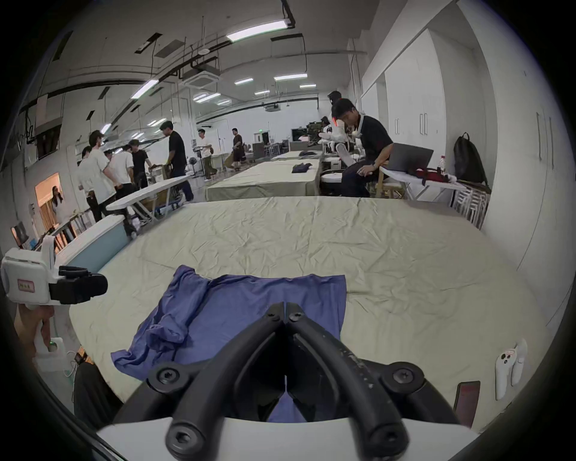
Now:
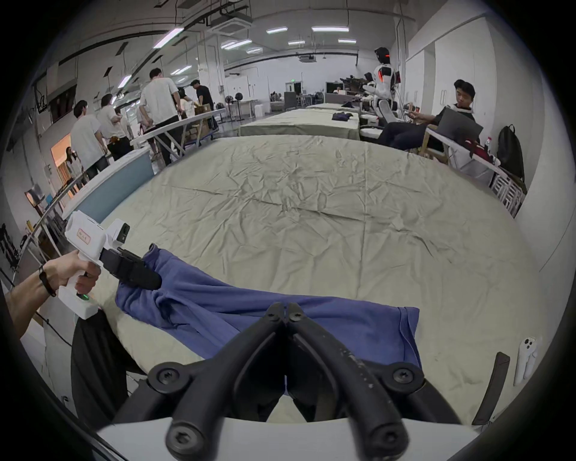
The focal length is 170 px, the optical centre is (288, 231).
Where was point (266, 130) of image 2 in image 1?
[231, 191]
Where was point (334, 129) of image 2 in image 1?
[292, 184]
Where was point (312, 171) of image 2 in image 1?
[261, 242]
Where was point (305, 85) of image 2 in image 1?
[273, 134]
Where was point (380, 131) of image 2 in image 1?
[340, 175]
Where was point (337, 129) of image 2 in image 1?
[295, 183]
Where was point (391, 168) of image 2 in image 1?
[338, 223]
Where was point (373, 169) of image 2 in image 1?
[319, 229]
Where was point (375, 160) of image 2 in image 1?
[323, 217]
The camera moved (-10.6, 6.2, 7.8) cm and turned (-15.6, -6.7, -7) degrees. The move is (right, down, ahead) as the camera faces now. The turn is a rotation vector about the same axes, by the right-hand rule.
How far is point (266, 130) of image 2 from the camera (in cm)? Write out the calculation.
Match in image 1: (231, 191)
Lens distortion: too large to triangulate
Depth ≈ 138.9 cm
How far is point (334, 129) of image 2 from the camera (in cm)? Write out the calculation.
Match in image 1: (292, 184)
Lens distortion: too large to triangulate
Depth ≈ 119.3 cm
